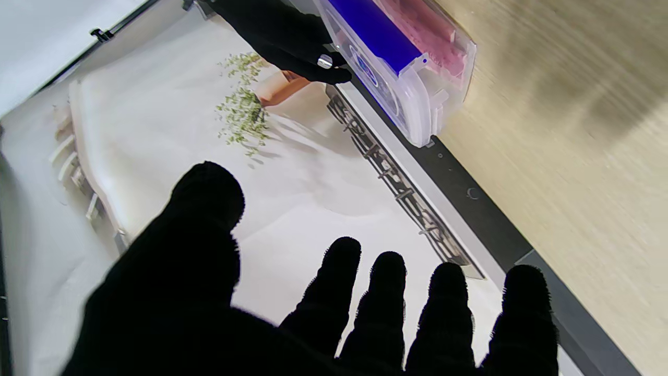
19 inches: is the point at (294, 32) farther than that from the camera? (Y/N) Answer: N
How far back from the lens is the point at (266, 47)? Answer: 11.5 inches
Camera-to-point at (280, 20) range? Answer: 10.8 inches
